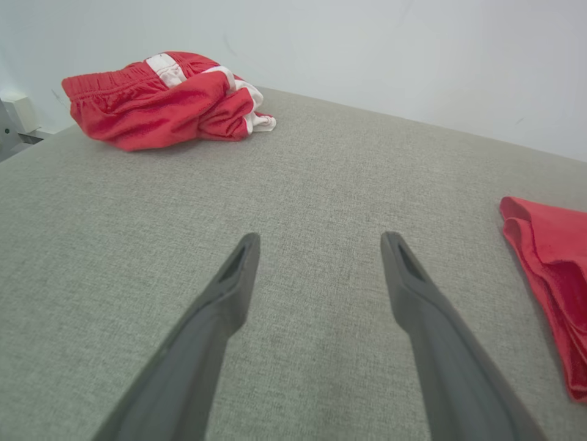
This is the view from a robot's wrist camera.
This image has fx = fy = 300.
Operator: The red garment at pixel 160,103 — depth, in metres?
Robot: about 0.243 meters
